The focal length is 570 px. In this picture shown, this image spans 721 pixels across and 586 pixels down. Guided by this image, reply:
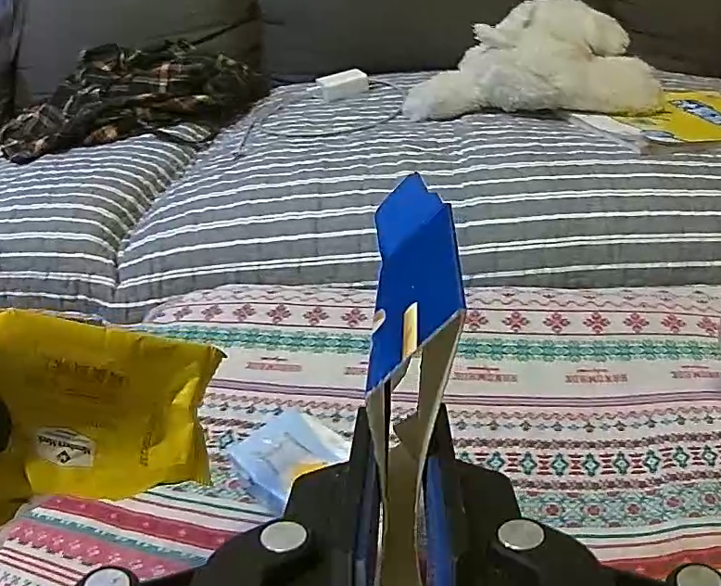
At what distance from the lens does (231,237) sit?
480mm

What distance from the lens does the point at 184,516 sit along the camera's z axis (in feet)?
0.953

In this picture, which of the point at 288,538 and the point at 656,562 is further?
the point at 656,562

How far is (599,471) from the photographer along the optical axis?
0.921 feet

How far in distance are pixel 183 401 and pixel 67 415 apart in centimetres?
4.7

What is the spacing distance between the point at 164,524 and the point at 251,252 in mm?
246

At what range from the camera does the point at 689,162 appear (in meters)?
0.430

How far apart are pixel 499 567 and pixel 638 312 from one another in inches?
13.70

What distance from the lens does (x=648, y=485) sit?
0.266 metres

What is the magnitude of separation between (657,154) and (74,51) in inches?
38.02

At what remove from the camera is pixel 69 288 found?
51.6 cm

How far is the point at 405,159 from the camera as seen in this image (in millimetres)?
505

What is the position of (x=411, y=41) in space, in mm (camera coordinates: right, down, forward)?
(74, -382, 808)

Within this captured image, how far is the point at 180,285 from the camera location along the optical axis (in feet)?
1.591

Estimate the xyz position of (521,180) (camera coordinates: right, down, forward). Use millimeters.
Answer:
(130, -92, 446)

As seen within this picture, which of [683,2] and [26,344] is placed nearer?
[26,344]

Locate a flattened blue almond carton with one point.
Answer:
(414, 276)

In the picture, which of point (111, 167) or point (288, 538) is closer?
point (288, 538)
